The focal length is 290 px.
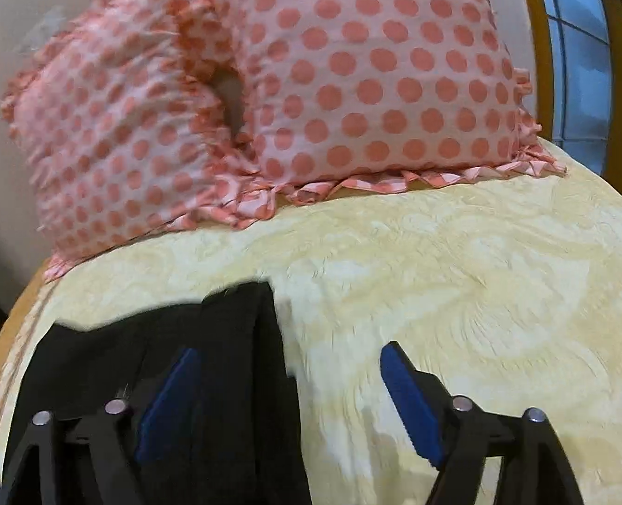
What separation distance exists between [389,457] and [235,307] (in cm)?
13.7

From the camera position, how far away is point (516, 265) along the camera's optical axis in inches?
7.75

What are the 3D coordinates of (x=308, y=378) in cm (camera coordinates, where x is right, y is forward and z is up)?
(-0.1, 17.6, -8.3)

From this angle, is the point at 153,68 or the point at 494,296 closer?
the point at 494,296

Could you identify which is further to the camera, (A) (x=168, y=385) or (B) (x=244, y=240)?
(B) (x=244, y=240)

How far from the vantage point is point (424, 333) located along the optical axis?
0.589 ft

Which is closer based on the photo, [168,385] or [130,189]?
[168,385]

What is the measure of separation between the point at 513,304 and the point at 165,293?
328mm

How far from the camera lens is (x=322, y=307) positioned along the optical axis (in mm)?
219

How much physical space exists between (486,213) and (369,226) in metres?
0.13

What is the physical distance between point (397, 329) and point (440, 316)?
0.109 ft

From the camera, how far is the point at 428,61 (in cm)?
24.6

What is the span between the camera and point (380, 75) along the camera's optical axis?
0.26m

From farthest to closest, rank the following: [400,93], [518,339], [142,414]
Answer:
[400,93] > [518,339] > [142,414]

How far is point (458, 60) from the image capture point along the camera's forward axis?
9.40 inches

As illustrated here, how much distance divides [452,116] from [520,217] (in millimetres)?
134

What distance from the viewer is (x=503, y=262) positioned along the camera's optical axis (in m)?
0.20

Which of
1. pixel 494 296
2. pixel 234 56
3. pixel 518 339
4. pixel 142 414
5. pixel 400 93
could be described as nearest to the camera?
pixel 142 414

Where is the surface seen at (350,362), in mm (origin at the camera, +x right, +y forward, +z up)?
(27, 178, -72)

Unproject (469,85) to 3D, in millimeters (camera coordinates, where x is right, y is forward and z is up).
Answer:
(182, 249, 192)

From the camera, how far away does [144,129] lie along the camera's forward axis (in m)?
0.33

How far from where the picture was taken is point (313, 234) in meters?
0.29

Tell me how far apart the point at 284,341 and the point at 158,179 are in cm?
29.7
